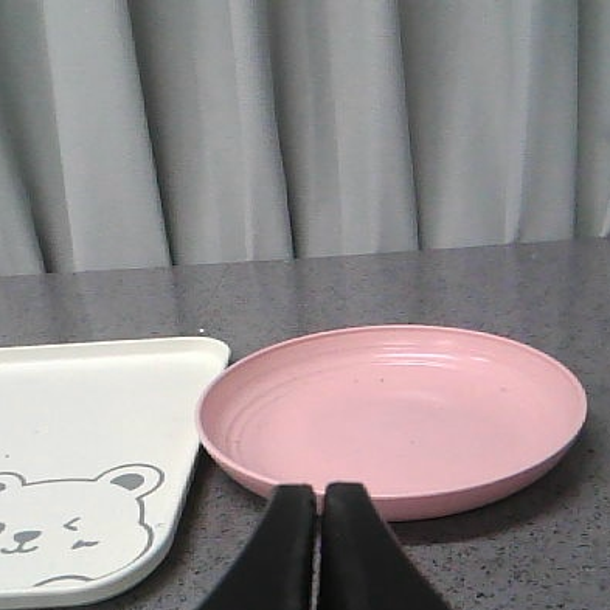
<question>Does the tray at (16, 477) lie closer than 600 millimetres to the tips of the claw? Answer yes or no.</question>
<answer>Yes</answer>
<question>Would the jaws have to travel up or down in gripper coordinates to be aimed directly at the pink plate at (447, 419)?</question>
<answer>Down</answer>
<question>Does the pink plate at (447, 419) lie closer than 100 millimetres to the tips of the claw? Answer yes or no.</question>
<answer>No</answer>
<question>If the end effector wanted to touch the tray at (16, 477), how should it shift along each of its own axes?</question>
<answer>151 millimetres to the left, then 131 millimetres down, then 245 millimetres forward</answer>
